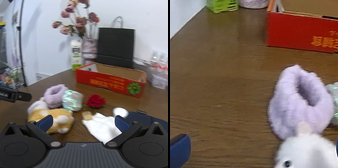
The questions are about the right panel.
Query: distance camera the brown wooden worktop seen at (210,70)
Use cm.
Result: 37.3 centimeters.
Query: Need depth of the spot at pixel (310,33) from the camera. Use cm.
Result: 41.1 centimeters.
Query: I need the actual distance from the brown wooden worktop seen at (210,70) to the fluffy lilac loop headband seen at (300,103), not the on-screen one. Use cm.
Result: 19.2 centimeters.
